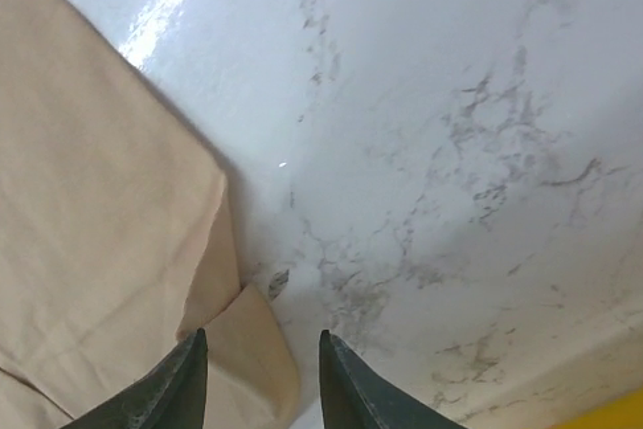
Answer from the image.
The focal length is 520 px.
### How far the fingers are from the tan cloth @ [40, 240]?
About 4.3 in.

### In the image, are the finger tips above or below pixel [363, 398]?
Above.

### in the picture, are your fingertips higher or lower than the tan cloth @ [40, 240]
Lower.

